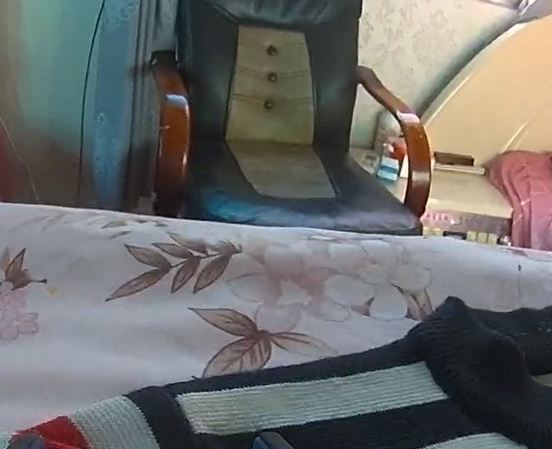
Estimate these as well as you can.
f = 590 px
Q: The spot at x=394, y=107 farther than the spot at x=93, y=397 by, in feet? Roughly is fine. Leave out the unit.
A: 4
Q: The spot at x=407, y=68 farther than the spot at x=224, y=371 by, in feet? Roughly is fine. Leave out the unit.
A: 4
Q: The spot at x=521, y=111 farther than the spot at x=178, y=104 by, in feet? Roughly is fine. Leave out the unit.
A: 2
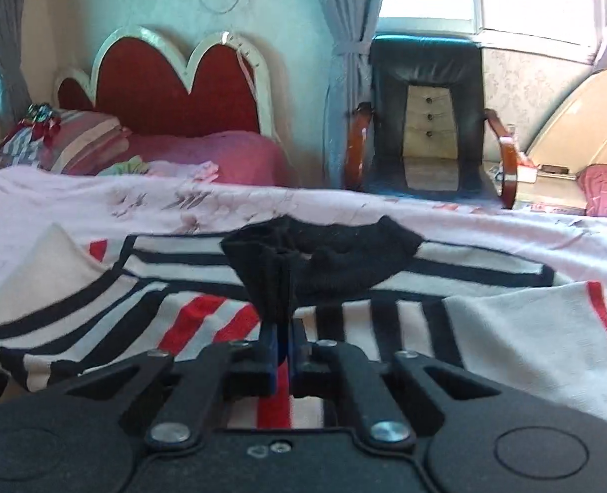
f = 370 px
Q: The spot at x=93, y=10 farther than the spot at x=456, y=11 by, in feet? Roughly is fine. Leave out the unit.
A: 1
